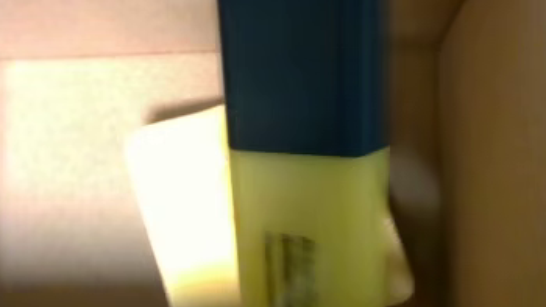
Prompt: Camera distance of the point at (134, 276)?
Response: 0.188 m

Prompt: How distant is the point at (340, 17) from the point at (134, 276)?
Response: 0.146 m

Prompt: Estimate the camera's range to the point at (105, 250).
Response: 0.191 m

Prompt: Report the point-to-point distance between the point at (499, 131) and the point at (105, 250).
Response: 0.144 m

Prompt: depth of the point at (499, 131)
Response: 0.110 m

